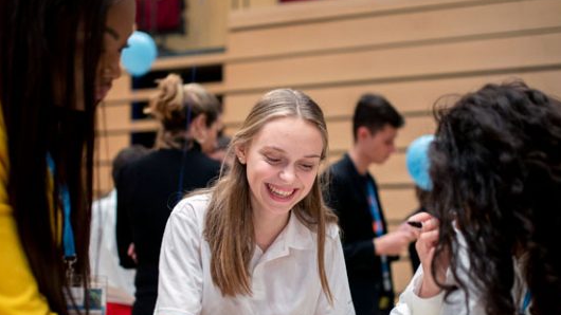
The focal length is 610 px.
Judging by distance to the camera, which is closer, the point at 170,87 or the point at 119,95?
the point at 170,87

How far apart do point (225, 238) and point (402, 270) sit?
3624 millimetres

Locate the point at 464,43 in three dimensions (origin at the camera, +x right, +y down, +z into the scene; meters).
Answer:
(1.49, -0.92, 5.05)

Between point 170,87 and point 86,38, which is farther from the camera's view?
point 170,87

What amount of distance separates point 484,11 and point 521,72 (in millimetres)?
574

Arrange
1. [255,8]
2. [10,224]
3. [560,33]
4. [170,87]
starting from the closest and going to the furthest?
[10,224]
[170,87]
[560,33]
[255,8]

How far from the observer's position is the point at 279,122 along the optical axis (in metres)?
1.43

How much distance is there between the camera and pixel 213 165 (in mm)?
2116

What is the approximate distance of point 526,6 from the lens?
4.88 meters

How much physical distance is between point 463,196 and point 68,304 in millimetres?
639

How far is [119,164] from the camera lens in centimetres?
296

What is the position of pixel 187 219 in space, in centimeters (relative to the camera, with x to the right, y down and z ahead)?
(-22, 15, 143)

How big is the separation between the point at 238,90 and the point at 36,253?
4863 mm

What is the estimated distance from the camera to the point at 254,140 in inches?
57.6

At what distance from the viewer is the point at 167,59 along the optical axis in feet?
20.0

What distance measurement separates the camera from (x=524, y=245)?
0.96 m

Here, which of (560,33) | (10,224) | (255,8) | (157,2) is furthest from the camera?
(157,2)

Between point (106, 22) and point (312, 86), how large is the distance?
4.62 m

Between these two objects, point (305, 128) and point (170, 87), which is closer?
point (305, 128)

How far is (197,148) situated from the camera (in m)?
2.25

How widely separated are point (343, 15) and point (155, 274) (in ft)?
12.9

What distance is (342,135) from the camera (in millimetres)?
5358

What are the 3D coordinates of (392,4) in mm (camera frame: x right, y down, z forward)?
(944, -1292, 5271)
